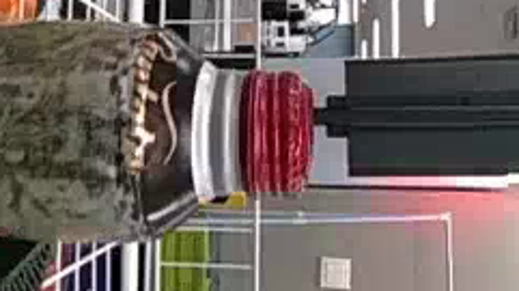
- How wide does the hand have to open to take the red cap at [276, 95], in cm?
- 2 cm
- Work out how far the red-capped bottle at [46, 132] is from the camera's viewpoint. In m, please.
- 0.11 m
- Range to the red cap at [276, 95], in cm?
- 13 cm
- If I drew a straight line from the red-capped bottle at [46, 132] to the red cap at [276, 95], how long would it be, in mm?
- 60 mm
